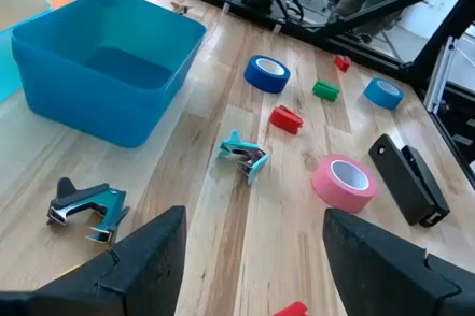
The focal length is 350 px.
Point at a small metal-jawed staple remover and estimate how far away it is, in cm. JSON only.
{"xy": [99, 198], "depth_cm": 24.4}
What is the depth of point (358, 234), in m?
0.085
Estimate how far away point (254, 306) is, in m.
0.241
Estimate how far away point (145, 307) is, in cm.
6.9
